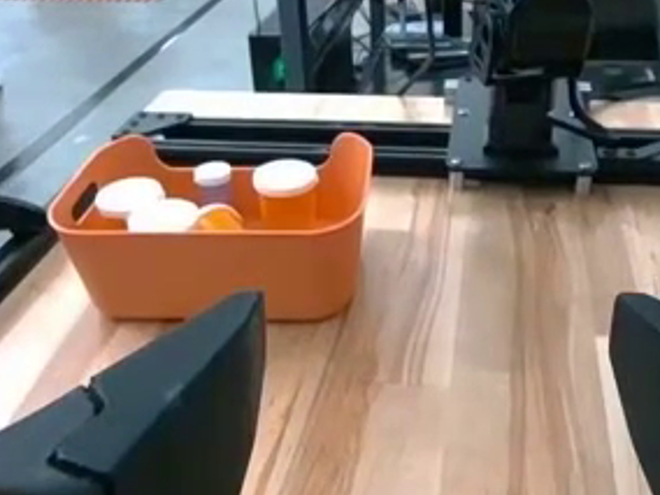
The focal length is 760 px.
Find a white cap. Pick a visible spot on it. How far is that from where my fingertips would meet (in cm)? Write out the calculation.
Where the fingertips would meet: pixel (453, 331), depth ≈ 11.0 cm
White cap: pixel (282, 177), depth ≈ 52.5 cm
Ahead = object depth - fingertip depth = 52.5 - 11.0 = 41.5 cm
Right of the fingertips ≈ -8.1 cm
Down from the fingertips ≈ -3.4 cm
Distance = sqrt(ahead^2 + right^2 + down^2) = sqrt(41.5^2 + (-8.1)^2 + (-3.4)^2) = 42.4 cm
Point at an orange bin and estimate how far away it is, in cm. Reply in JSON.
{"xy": [159, 275], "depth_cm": 46.8}
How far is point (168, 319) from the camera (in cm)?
49.7
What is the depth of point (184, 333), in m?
0.088
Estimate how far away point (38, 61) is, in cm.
345.8
